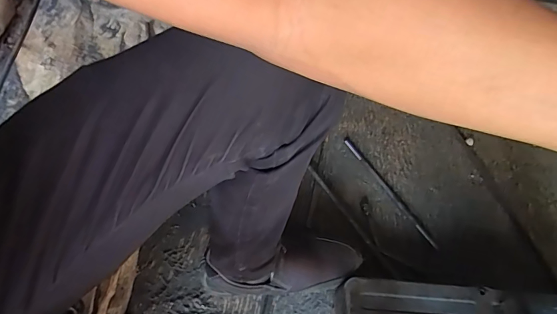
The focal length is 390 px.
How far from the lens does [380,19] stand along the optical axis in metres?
0.195

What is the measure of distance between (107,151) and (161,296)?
1.439 feet

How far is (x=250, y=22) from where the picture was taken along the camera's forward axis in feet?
0.654

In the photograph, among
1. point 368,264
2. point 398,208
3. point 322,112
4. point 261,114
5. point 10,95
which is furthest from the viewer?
point 10,95

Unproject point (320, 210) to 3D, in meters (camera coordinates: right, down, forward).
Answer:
(0.082, 0.103, 0.750)

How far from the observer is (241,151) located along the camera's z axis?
287 millimetres

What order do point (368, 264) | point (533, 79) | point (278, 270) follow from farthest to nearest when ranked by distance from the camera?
1. point (368, 264)
2. point (278, 270)
3. point (533, 79)

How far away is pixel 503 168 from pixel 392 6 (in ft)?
2.635

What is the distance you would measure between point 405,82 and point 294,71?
0.067 meters

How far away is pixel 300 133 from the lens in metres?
0.307

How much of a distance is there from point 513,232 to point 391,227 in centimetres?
25.5

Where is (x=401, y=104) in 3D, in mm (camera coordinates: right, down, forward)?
(72, -31, 227)

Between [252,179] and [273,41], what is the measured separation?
0.168 m

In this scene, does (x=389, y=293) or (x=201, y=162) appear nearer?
(x=201, y=162)

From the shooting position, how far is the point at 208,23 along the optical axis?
0.197 metres

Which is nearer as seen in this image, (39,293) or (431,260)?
(39,293)

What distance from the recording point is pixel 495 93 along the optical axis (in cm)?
20.1

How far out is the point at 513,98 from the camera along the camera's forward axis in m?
0.201

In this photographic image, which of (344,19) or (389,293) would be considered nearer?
(344,19)

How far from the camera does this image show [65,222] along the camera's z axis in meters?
0.292

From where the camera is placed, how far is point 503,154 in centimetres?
86.7

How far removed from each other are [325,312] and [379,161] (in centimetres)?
35.2

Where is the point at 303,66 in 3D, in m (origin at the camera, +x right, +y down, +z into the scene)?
(0.015, -0.053, 0.226)
